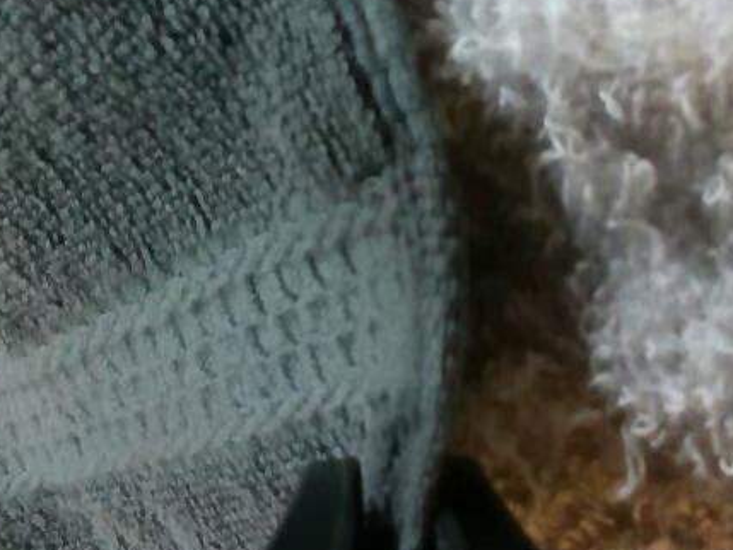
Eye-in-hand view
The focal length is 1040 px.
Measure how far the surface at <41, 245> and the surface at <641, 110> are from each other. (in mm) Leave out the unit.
100
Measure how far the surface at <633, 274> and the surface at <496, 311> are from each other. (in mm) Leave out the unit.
17
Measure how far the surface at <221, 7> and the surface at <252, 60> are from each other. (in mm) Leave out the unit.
7
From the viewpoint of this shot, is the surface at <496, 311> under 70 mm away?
no
